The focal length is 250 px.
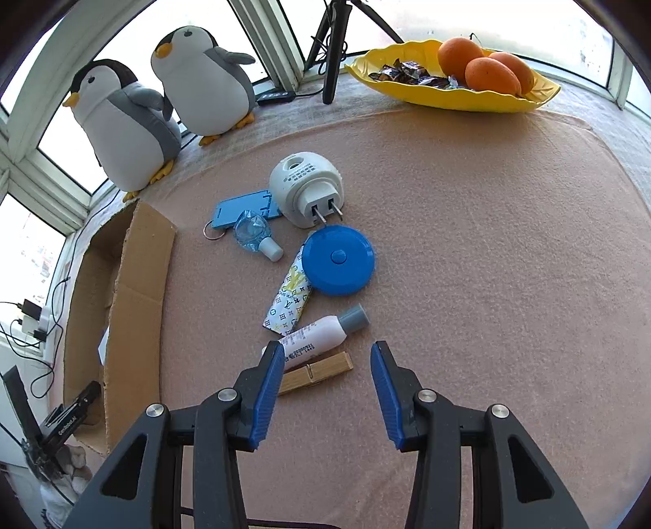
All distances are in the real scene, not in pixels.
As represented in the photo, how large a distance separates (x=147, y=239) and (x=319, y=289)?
0.603 feet

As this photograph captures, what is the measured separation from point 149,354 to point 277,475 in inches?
5.97

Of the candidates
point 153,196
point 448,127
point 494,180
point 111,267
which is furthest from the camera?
point 153,196

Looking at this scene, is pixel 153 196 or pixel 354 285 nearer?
pixel 354 285

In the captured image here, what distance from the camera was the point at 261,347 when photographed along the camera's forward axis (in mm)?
173

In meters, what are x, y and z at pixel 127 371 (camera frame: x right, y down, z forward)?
(-0.165, 0.074, 0.148)

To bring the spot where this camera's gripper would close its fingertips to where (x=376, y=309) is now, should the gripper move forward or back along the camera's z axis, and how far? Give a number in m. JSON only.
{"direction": "forward", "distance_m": 0.032}

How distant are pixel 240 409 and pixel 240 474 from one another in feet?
0.415

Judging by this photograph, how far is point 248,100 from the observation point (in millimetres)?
291

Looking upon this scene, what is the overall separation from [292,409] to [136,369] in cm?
14.1

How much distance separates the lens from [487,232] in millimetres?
157

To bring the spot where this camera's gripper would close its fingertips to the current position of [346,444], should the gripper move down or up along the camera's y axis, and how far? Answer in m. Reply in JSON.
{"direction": "down", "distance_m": 0.065}

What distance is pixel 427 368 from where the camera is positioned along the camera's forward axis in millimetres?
138

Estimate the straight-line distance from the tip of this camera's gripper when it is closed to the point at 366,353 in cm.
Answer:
3.5

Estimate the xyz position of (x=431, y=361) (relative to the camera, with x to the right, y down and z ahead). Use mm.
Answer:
(65, 48, 139)

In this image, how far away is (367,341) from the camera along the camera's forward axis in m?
0.156

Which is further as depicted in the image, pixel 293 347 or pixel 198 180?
pixel 198 180

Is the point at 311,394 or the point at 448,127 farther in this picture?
the point at 448,127

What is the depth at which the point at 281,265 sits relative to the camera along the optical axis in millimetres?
195

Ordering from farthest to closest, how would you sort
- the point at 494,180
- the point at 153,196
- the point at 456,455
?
the point at 153,196 > the point at 494,180 > the point at 456,455

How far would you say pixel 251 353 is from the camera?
17.4cm

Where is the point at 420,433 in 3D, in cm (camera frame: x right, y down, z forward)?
(2.9, 4.6, 6.3)

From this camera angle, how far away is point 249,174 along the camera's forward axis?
0.254 m

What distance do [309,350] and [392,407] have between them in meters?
0.079

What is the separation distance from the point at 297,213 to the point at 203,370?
14.6 cm

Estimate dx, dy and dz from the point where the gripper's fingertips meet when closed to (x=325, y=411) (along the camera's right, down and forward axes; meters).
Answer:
(-0.002, 0.046, 0.016)

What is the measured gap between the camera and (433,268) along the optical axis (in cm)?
16.0
